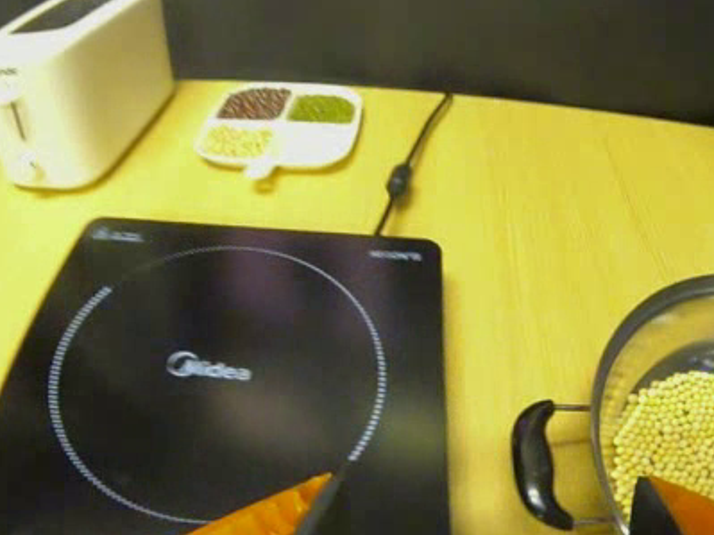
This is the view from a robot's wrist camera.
- What is the true 3D distance from the white toaster near x=70, y=81 to pixel x=20, y=194? Round it.
- About 0.15 m
- How far does the yellow table near x=530, y=185 lie from the point of view of this shot? Round it.
- About 0.50 m
- What's the camera depth reading for the white toaster near x=70, y=81? Round it.
- About 0.43 m
- Can you see whether pixel x=61, y=458 or the divided white dish near x=280, y=126 is farther from the camera?
- The divided white dish near x=280, y=126
- Next: pixel x=20, y=194 or the induction cooktop near x=208, y=435, which is closer to the camera?
- The induction cooktop near x=208, y=435
- Give the depth of pixel x=314, y=260 relative to the camera. Round it.
- About 0.37 m
- Is pixel x=167, y=29 farther from the camera than pixel x=602, y=500, or is it the other way around?
- Pixel x=167, y=29
- How far away from the viewer does pixel x=627, y=15 sit? Round it.
- About 0.49 m
